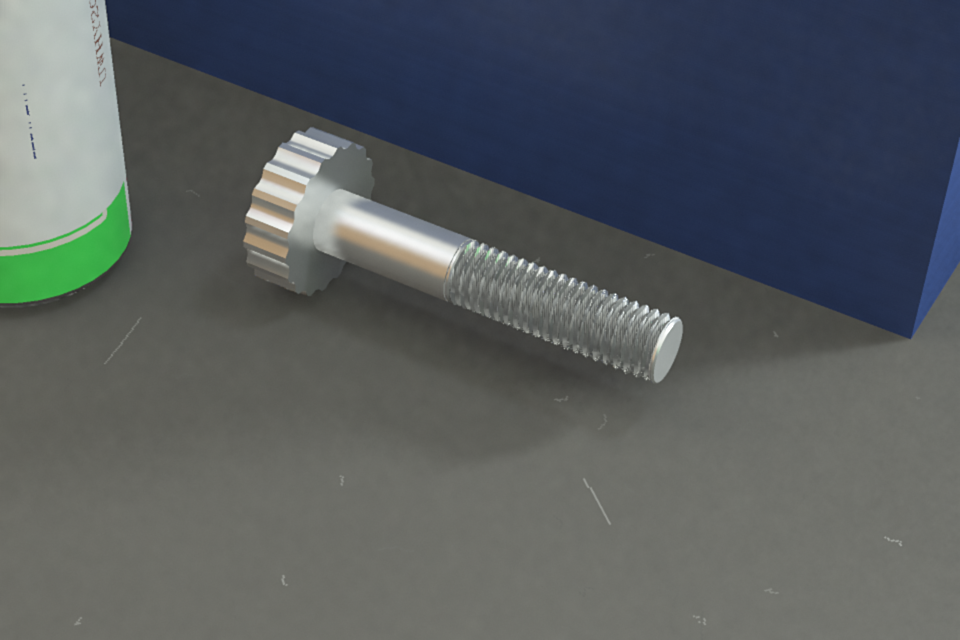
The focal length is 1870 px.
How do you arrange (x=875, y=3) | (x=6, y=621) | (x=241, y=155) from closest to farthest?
(x=6, y=621) < (x=875, y=3) < (x=241, y=155)

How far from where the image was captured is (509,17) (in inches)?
17.86

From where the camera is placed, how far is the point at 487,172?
487 millimetres

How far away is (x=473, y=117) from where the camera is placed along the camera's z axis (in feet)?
1.571

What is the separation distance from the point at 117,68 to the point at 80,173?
0.104 metres

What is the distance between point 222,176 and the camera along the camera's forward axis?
0.487m

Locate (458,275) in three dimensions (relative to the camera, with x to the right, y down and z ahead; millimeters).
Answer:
(-5, -10, 425)

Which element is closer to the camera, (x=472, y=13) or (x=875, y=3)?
(x=875, y=3)

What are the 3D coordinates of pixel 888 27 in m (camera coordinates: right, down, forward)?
(0.088, -0.063, 0.401)

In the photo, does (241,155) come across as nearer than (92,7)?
No

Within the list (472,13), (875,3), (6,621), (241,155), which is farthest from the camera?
(241,155)

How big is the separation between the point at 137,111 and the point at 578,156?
12.5 centimetres

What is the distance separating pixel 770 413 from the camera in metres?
0.426

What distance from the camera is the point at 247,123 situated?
50.5 centimetres

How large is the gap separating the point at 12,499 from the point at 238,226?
0.337 feet

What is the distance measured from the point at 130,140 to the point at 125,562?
149 millimetres

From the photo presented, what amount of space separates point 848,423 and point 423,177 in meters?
0.133

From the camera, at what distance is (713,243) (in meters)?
0.461

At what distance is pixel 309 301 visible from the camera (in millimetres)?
451

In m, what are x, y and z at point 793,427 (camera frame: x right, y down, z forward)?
(0.071, 0.024, 0.423)

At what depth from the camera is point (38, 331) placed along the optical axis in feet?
1.443

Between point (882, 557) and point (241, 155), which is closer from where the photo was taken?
point (882, 557)

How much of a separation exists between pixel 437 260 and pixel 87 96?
3.40 inches
